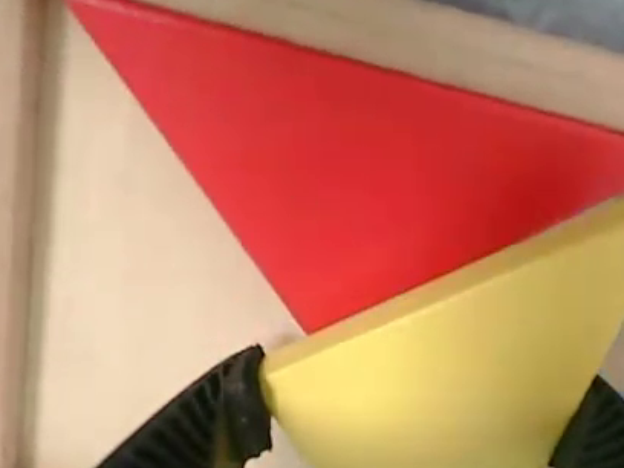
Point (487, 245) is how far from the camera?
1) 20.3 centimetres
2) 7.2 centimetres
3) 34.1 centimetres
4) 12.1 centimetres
4

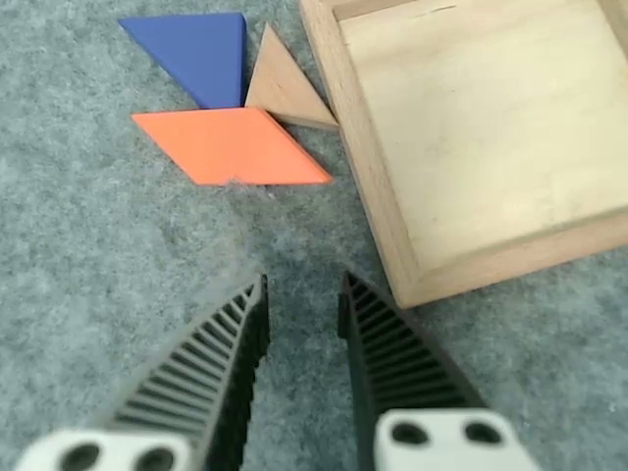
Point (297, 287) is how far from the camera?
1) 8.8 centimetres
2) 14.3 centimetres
2

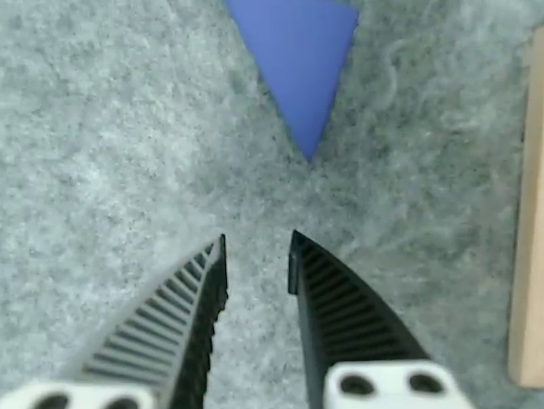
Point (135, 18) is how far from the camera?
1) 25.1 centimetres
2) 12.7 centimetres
2

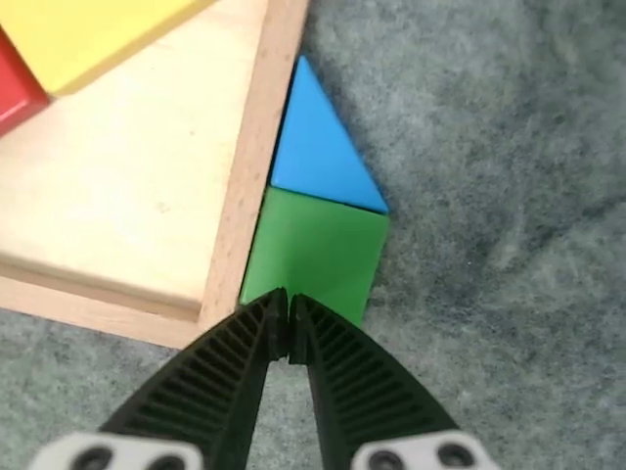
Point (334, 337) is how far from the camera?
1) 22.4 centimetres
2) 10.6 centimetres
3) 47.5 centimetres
2

